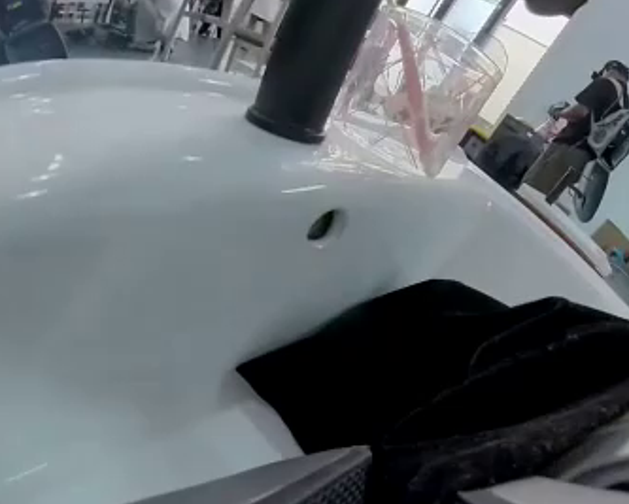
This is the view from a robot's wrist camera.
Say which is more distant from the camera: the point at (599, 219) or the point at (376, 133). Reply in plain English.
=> Of the two, the point at (599, 219) and the point at (376, 133), the farther is the point at (599, 219).
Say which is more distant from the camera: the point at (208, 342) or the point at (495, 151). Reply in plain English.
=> Of the two, the point at (208, 342) and the point at (495, 151), the farther is the point at (495, 151).
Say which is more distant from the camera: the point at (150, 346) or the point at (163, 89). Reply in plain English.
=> Of the two, the point at (150, 346) and the point at (163, 89), the farther is the point at (163, 89).
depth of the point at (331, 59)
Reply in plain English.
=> Seen from the camera, the point at (331, 59) lies at a depth of 12.8 centimetres.
